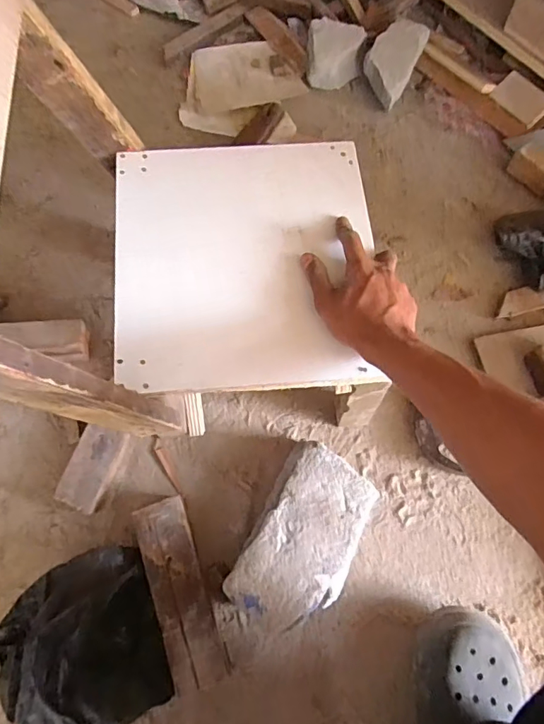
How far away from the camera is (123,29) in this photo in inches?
36.01

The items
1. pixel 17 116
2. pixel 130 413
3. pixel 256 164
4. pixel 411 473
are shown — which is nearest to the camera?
pixel 130 413

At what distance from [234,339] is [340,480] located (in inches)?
8.72

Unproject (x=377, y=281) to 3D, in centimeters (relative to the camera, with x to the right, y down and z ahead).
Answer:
(10.2, -7.8, 47.6)

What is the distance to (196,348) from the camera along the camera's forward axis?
494 mm

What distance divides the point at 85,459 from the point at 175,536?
0.153m

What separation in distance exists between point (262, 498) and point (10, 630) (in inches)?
12.06

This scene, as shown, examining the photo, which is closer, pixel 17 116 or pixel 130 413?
pixel 130 413

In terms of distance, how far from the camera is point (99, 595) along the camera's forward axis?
533 mm

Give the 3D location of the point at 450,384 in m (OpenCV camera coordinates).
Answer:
(0.129, 0.016, 0.357)

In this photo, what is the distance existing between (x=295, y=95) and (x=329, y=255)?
0.512 metres

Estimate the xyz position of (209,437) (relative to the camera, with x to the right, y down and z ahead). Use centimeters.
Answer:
(-8.4, 10.2, 66.3)

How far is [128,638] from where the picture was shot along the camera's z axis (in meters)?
0.574

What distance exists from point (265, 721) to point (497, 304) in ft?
2.082

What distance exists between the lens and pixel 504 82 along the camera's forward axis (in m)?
0.871

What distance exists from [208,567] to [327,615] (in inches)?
6.13

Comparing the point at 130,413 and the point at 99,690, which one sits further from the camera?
the point at 99,690

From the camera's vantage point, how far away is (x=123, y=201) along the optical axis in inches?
21.32

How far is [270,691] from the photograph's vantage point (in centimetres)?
56.3

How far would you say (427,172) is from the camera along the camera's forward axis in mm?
852

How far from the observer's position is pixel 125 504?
2.084 feet

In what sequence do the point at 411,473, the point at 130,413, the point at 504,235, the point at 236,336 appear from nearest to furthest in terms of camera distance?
the point at 130,413
the point at 236,336
the point at 411,473
the point at 504,235

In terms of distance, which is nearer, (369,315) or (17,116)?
(369,315)
